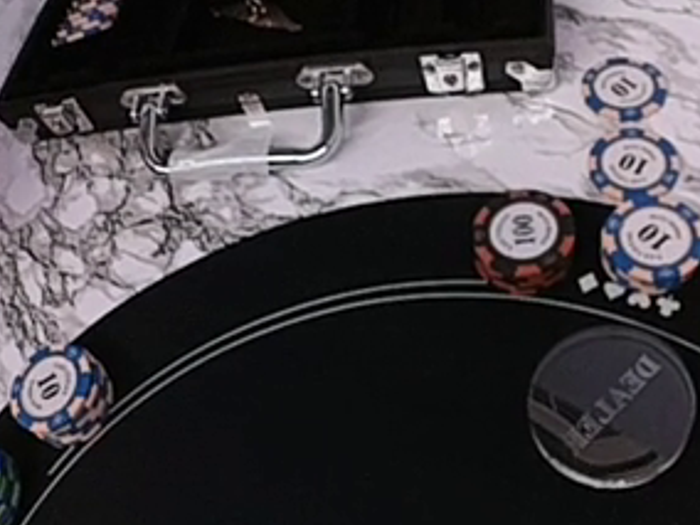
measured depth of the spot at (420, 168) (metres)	0.380
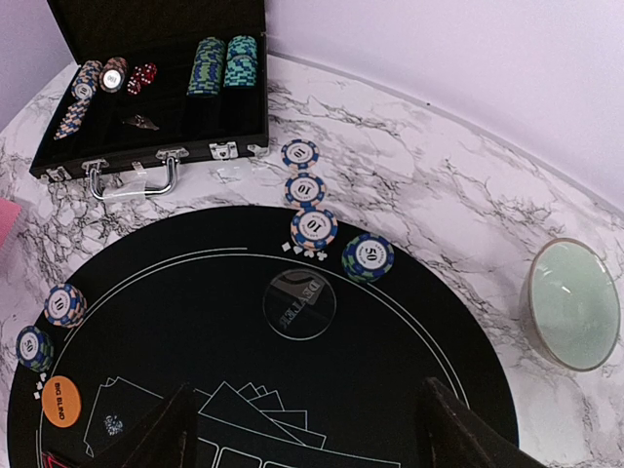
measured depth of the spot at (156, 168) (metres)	0.346
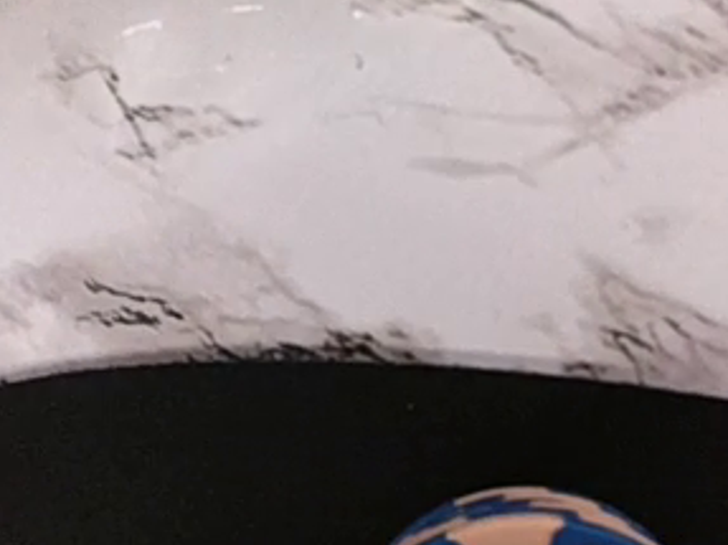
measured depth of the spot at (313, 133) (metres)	0.117
